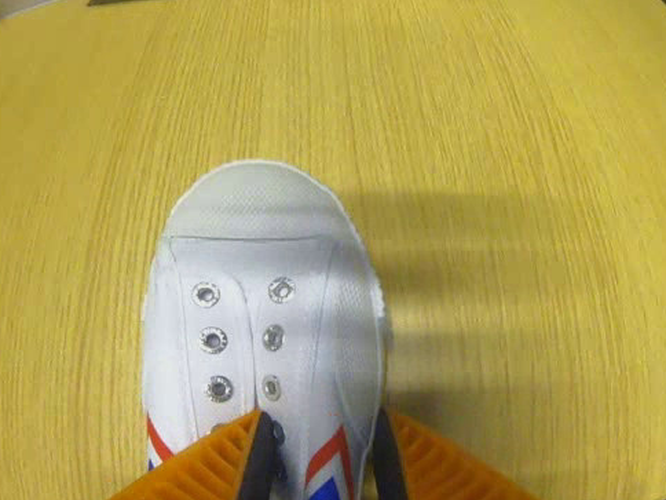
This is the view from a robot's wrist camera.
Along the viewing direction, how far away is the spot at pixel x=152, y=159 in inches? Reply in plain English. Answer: It's 8.9 inches away.
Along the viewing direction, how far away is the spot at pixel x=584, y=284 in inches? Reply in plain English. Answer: It's 7.9 inches away.
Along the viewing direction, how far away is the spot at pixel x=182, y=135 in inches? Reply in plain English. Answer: It's 9.2 inches away.
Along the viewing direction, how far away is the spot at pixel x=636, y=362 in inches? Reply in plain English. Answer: It's 7.3 inches away.
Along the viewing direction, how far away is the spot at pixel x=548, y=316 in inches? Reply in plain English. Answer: It's 7.7 inches away.
